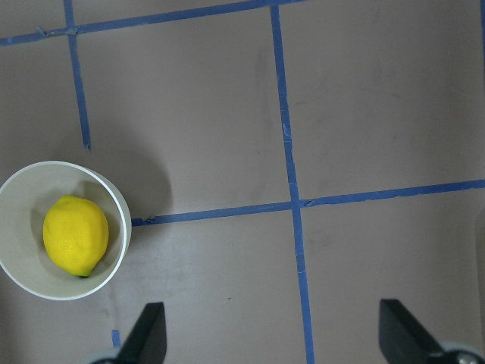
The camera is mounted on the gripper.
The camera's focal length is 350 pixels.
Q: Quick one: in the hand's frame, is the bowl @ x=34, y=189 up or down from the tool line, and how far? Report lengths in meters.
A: 0.02 m up
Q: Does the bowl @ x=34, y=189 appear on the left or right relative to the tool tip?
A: left
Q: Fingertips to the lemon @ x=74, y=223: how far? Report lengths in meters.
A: about 0.29 m
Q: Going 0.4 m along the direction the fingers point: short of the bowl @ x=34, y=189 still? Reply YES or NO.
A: NO
